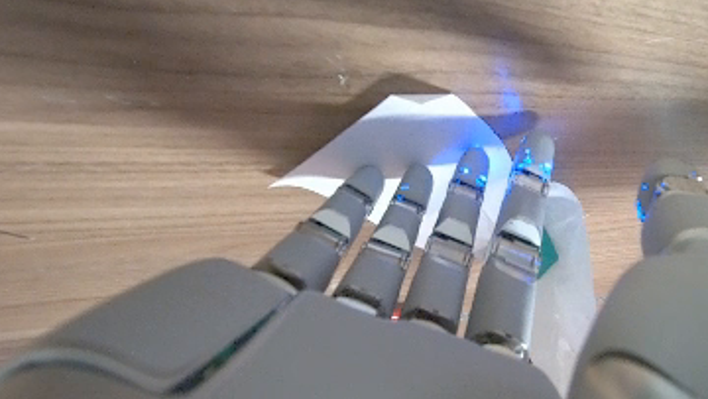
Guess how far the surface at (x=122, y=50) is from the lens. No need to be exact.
11 cm
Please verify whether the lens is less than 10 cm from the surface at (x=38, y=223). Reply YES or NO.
NO
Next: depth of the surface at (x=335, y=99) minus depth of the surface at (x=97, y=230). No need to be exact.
-4 cm
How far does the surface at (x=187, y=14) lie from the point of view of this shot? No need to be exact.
11 cm
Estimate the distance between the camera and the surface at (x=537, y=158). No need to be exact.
12 cm
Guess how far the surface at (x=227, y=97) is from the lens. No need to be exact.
12 cm
